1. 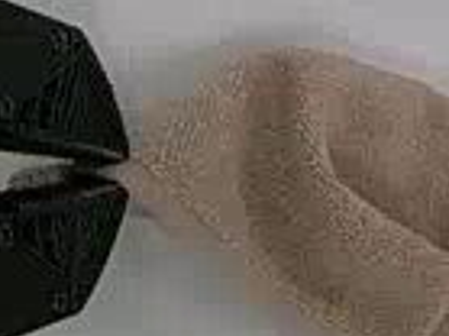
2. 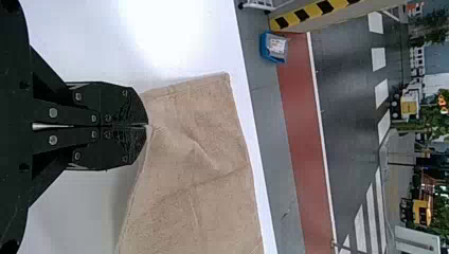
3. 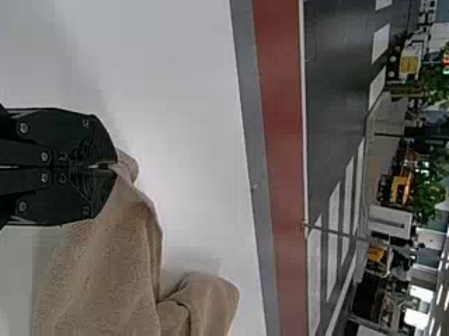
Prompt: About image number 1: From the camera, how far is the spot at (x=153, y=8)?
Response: I'd say 25.8 cm.

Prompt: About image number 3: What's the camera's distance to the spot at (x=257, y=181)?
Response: 241.8 cm or so.

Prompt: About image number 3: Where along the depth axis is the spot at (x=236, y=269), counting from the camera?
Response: Somewhere near 56.8 cm.

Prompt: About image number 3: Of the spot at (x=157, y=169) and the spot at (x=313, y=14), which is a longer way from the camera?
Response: The spot at (x=313, y=14) is farther.

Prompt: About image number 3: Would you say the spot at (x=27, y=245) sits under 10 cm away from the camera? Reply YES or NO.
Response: NO

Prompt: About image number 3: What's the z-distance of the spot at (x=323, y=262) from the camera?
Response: The spot at (x=323, y=262) sits about 478.5 cm away.

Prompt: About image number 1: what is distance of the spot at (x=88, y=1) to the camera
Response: Somewhere near 25.0 cm.

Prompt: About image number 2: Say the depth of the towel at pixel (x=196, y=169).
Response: Maybe 38.6 cm.

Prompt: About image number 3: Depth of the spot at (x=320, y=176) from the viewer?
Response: Estimated at 396.3 cm.

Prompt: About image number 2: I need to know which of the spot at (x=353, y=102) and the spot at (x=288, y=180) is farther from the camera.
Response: It's the spot at (x=353, y=102).

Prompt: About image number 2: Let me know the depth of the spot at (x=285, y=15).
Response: Close to 197.4 cm.

